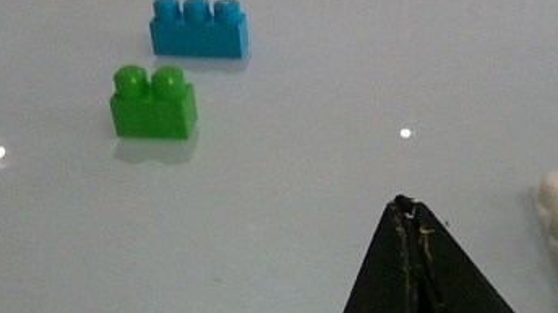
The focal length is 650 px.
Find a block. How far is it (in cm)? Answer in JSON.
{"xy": [188, 31], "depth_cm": 66.3}
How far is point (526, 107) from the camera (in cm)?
59.4
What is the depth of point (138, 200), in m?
0.487
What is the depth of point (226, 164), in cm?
52.3
